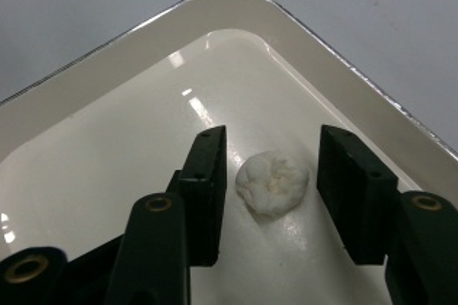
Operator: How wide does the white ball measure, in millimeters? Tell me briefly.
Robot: Something like 23 mm.
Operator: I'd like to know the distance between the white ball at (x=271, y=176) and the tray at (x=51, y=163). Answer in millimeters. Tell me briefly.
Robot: ~89 mm
